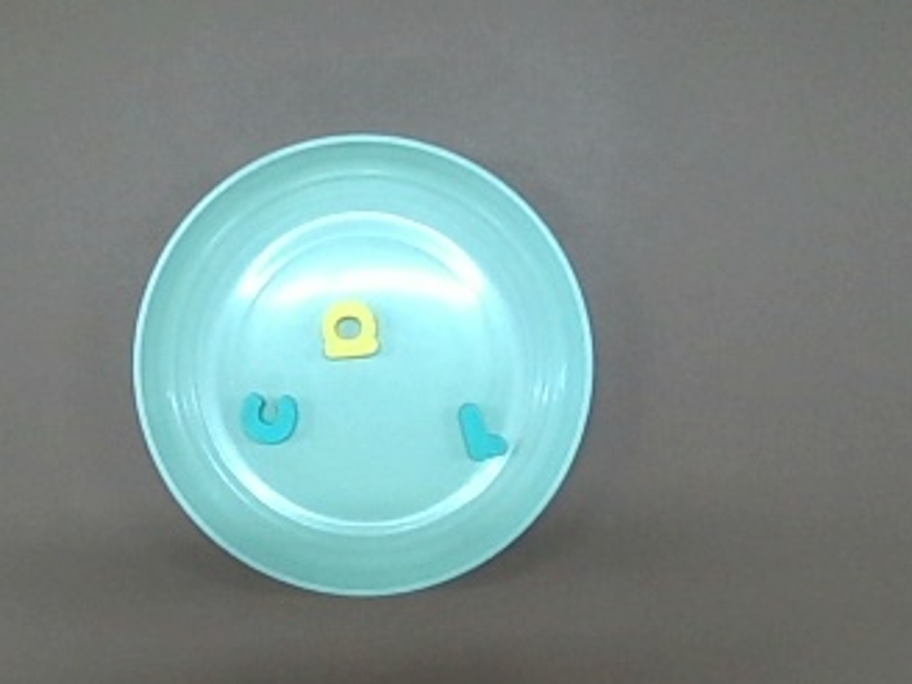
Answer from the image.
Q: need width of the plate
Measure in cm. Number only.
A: 19.8
